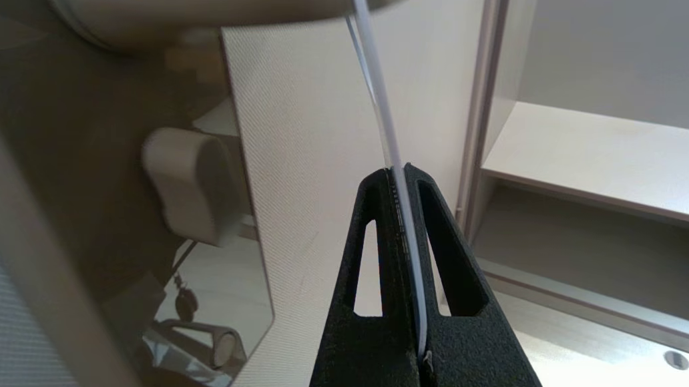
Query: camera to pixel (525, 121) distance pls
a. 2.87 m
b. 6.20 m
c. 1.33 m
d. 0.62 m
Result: c
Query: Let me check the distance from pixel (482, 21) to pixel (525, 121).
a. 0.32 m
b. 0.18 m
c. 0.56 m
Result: c
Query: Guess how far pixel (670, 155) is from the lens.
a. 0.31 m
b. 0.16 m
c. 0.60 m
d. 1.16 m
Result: d
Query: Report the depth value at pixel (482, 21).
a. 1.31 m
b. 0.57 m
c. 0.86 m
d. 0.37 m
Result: c
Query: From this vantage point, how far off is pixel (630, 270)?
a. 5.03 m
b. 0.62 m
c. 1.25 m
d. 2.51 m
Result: c
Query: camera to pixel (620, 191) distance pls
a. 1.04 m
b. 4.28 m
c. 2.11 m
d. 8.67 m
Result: a
